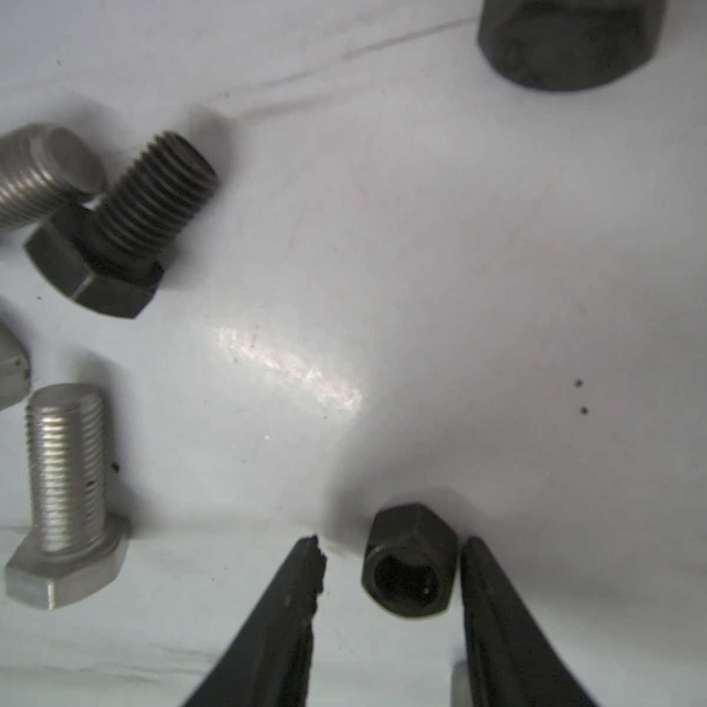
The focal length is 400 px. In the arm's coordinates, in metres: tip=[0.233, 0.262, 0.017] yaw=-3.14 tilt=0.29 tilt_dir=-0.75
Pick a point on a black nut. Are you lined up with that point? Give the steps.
Black nut: at (414, 543)
Where the gripper would land: (381, 559)
Error right in the image ≈ 0.008 m
Error up in the image ≈ 0.010 m
Image right, in the arm's axes = (cos(yaw), sin(yaw)) = (cos(-3.14), sin(-3.14)) = (-1.000, -0.002)
Image up, in the arm's axes = (-sin(yaw), cos(yaw)) = (0.002, -1.000)
Move = error right × image right + error up × image up = 0.008 × (-1.000, -0.002) + 0.010 × (0.002, -1.000) = (-0.008, -0.010) m
Target = tip + move = (0.233, 0.262) + (-0.008, -0.010) = (0.225, 0.252) m
Distance to move = √((-0.008)² + (-0.010)²) = 0.013 m
Lined up (within 0.02 m)? 0.013 < 0.02, so yes
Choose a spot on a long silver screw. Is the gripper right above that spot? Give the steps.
Long silver screw: at (68, 558)
Where the gripper would land: (381, 559)
Error right in the image ≈ -0.080 m
Error up in the image ≈ -0.005 m
Image right, in the arm's axes = (cos(yaw), sin(yaw)) = (cos(-3.14), sin(-3.14)) = (-1.000, -0.002)
Image up, in the arm's axes = (-sin(yaw), cos(yaw)) = (0.002, -1.000)
Move = error right × image right + error up × image up = -0.080 × (-1.000, -0.002) + (-0.005) × (0.002, -1.000) = (0.080, 0.005) m
Target = tip + move = (0.233, 0.262) + (0.080, 0.005) = (0.313, 0.267) m
Distance to move = √(0.080² + 0.005²) = 0.080 m
Lined up (within 0.02 m)? 0.080 ≥ 0.02, so no
